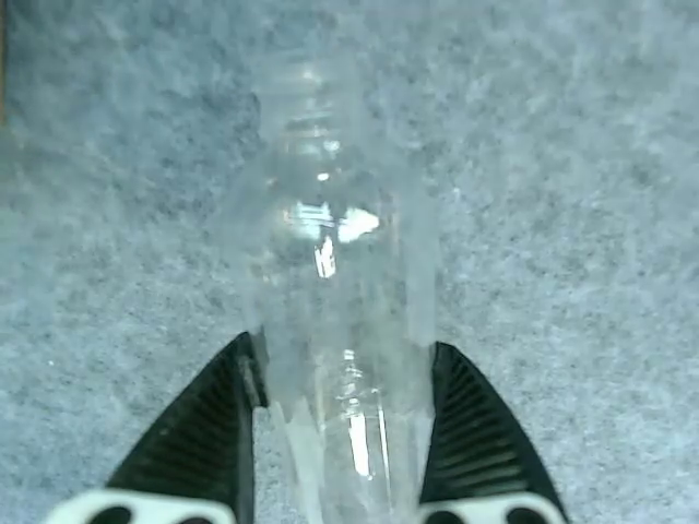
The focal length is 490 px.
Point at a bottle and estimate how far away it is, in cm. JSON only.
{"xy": [329, 234], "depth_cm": 12.1}
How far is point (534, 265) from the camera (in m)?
0.13
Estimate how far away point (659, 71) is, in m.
0.11
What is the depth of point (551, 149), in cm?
11.6
